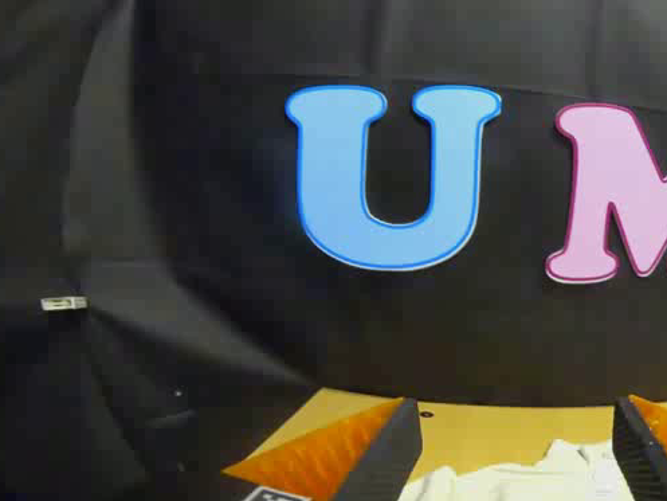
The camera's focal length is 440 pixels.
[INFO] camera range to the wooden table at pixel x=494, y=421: 687 mm
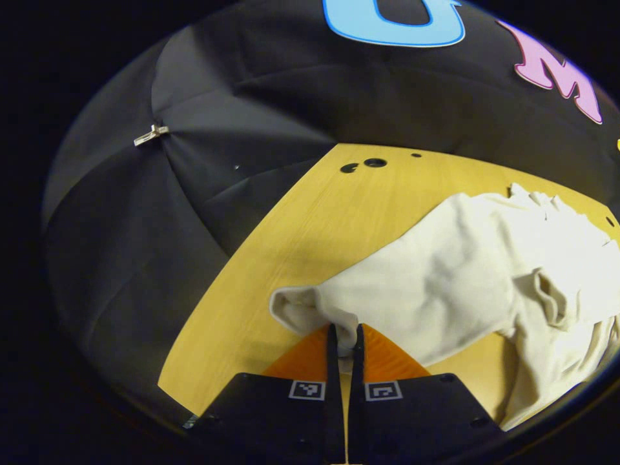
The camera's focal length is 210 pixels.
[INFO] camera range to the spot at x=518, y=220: 204 mm
